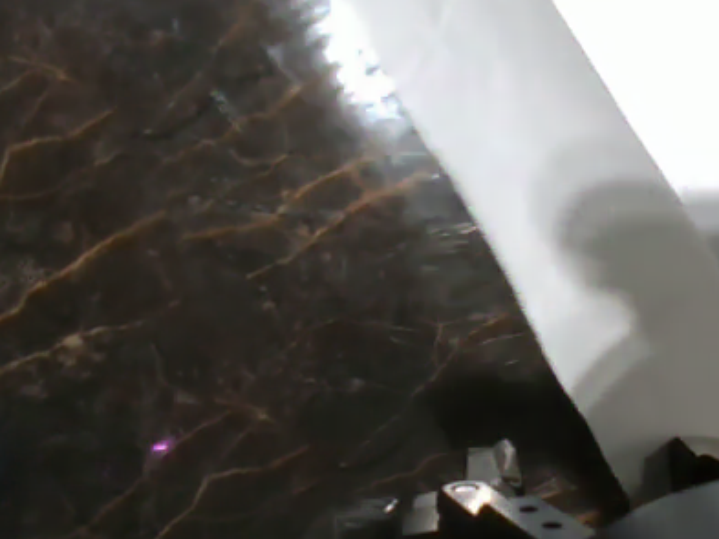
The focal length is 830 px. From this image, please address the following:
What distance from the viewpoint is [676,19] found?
27.3cm

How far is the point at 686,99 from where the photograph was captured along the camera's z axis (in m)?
0.276

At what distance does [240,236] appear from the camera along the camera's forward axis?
30.8 centimetres

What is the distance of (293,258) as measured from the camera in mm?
306

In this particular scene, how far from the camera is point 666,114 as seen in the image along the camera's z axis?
0.279m

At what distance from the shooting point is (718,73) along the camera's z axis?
27.3cm

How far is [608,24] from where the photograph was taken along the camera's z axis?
0.277 m

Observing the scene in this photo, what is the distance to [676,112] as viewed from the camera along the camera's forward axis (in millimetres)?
278

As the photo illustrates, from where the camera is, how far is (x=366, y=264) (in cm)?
30.2
